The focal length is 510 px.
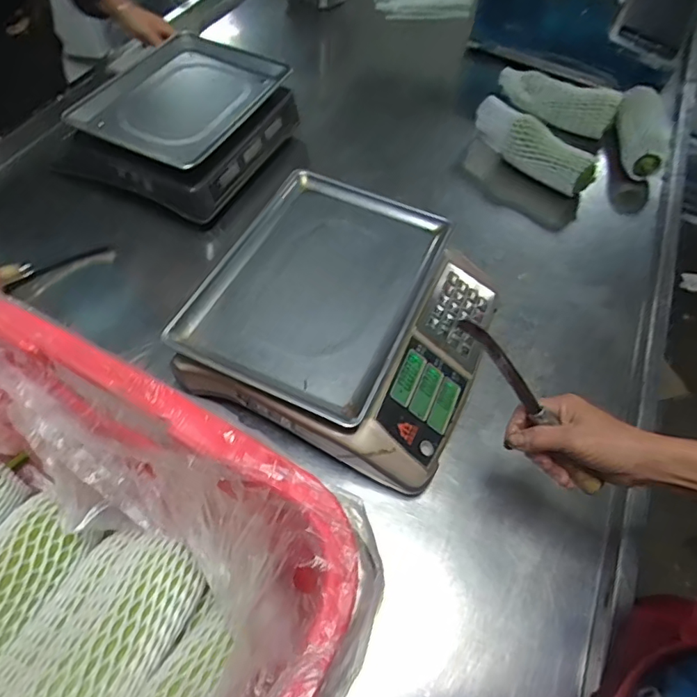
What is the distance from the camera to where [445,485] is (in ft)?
2.036

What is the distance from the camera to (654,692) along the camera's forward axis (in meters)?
0.256

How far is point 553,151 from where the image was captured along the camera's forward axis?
921mm

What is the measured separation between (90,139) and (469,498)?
2.392 feet

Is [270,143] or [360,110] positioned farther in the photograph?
[360,110]

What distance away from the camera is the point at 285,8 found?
1203 millimetres

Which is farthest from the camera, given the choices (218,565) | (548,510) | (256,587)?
(548,510)

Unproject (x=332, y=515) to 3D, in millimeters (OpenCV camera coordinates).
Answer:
(-10, 97, 301)

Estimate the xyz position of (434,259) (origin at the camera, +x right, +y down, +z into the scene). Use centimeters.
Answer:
(11.7, -12.1, 70.0)

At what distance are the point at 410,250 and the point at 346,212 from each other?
102 millimetres

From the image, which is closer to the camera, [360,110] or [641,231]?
[641,231]

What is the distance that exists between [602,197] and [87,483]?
934 mm

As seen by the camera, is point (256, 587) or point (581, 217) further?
point (581, 217)

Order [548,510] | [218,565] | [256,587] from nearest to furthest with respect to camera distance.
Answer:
[256,587] → [218,565] → [548,510]

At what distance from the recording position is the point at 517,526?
60.1 cm

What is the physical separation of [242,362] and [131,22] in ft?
2.460

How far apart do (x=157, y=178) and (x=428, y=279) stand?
1.411 ft

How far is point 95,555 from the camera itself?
1.496 feet

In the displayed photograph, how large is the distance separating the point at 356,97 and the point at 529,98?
18.91 inches

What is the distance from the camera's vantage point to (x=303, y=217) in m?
0.698

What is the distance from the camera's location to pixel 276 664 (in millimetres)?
269

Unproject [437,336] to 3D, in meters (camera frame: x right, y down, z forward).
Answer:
(0.115, -0.016, 0.660)

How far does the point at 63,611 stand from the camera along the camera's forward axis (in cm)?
41.8
